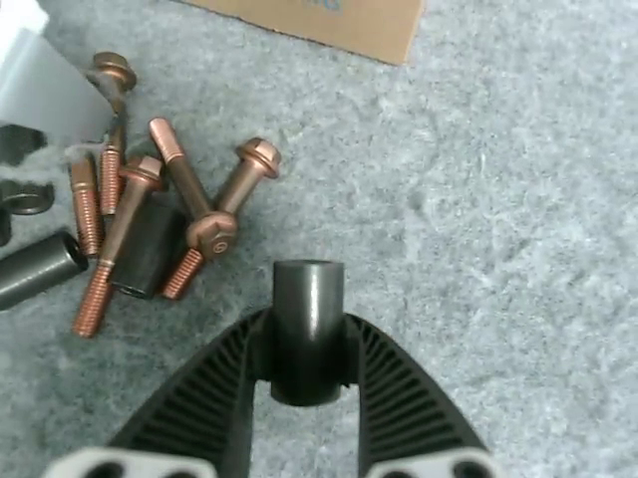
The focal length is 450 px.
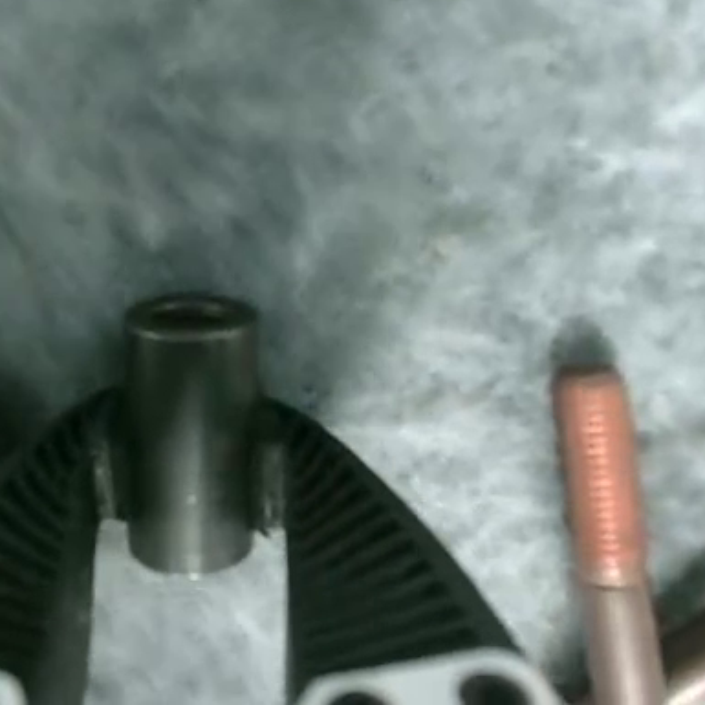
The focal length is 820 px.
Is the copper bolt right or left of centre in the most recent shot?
right
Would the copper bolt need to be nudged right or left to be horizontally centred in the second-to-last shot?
right
